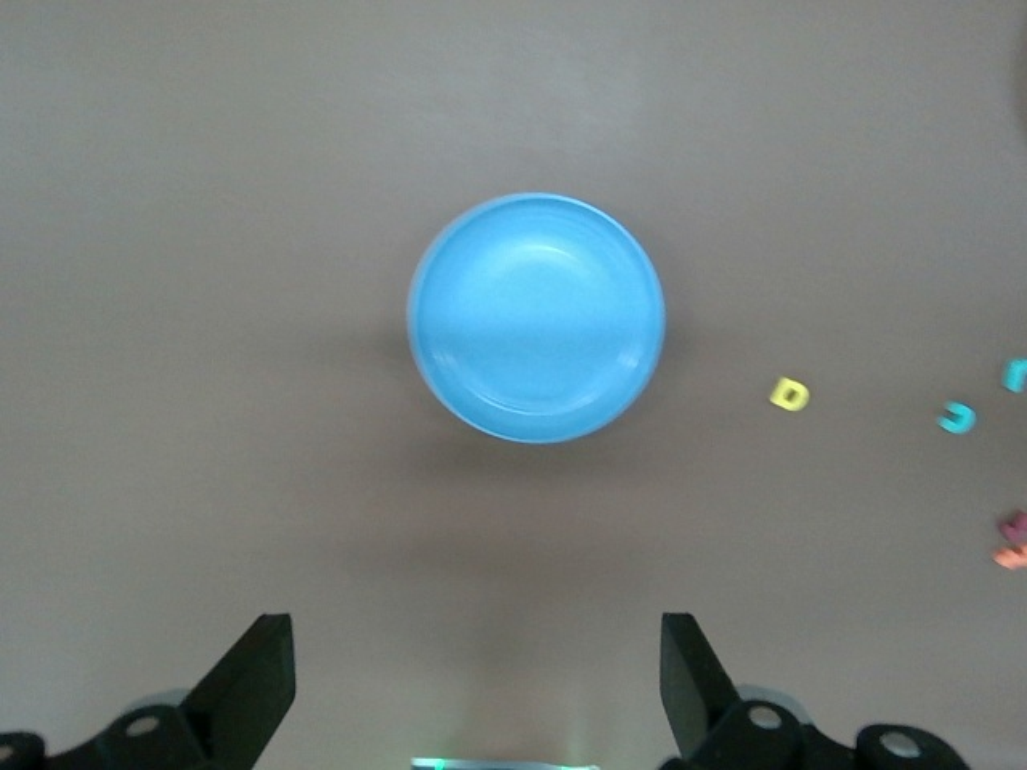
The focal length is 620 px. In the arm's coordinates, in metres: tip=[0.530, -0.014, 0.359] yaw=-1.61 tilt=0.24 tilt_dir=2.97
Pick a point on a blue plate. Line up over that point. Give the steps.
Blue plate: at (536, 316)
Where the gripper would land: (519, 327)
Offset right in the image ≈ 0.015 m
Offset up in the image ≈ 0.009 m
Image right, in the arm's axes = (cos(yaw), sin(yaw)) = (cos(-1.61), sin(-1.61)) = (-0.039, -0.999)
Image up, in the arm's axes = (-sin(yaw), cos(yaw)) = (0.999, -0.039)
Move = offset right · image right + offset up · image up = 0.015 · (-0.039, -0.999) + 0.009 · (0.999, -0.039) = (0.008, -0.015) m
Goal = tip + move = (0.530, -0.014) + (0.008, -0.015) = (0.538, -0.029) m
Distance to move = √(0.008² + (-0.015)²) = 0.017 m
Lined up before moving (within 0.02 m)? 0.017 < 0.02, so yes
